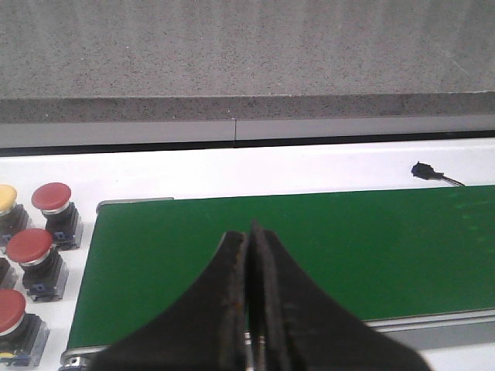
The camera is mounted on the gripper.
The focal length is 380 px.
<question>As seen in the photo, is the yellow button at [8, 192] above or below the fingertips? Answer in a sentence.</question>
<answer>The yellow button at [8, 192] appears above the fingertips in the photo.</answer>
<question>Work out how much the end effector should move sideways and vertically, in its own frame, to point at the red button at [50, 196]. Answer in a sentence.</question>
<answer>Move the gripper 20.1 cm to the left and 9.4 cm down.</answer>
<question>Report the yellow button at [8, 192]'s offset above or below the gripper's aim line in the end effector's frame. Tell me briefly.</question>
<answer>The gripper should go 9.1 cm down.</answer>
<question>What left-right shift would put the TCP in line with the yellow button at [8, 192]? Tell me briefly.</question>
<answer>From here, 24.5 cm to the left.</answer>
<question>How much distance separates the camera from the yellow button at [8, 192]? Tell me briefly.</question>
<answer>It's roughly 40.0 cm from the lens.</answer>
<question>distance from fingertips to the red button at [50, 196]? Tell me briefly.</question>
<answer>It measures 34.9 cm.</answer>
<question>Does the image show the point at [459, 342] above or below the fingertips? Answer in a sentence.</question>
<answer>In the image, the point at [459, 342] is below the fingertips.</answer>
